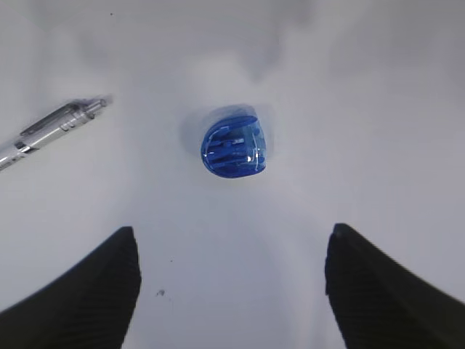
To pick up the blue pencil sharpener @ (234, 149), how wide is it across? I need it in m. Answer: roughly 0.040 m
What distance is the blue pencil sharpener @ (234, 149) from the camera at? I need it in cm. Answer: roughly 22.2 cm
